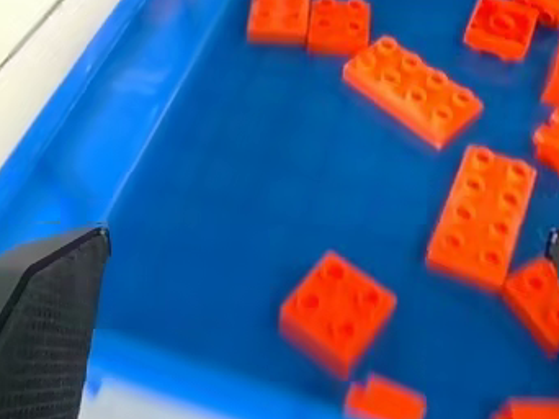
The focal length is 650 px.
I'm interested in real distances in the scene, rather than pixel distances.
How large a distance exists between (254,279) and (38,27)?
0.187 metres

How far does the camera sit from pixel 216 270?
24.7 centimetres

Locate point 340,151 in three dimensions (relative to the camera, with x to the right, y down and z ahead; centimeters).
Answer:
(2.7, -2.5, 28.0)

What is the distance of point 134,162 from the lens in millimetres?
271

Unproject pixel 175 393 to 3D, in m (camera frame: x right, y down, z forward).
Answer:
(-0.027, 0.048, 0.166)

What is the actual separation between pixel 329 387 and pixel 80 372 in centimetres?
14.5

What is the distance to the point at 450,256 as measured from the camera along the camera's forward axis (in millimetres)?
243

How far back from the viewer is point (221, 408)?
16.4 cm

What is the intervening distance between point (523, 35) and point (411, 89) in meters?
0.071

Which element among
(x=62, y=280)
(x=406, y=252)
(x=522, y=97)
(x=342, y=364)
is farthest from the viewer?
(x=522, y=97)

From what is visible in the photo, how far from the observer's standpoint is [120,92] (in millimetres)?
247

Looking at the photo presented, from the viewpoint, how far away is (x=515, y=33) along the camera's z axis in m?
0.311

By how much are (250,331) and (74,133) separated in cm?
9.4

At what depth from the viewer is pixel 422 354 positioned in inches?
8.98

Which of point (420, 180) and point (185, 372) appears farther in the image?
point (420, 180)

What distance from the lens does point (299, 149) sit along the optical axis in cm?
28.0

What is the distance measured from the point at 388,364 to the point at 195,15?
0.587 ft

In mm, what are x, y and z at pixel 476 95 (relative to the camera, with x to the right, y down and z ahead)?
(91, -53, 299)

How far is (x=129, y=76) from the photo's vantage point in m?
0.252

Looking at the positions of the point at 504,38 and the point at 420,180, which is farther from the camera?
the point at 504,38

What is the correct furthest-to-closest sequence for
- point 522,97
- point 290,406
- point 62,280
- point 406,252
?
1. point 522,97
2. point 406,252
3. point 290,406
4. point 62,280

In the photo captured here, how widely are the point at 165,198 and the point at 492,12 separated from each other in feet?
0.613

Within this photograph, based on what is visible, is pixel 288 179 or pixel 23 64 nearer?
pixel 288 179
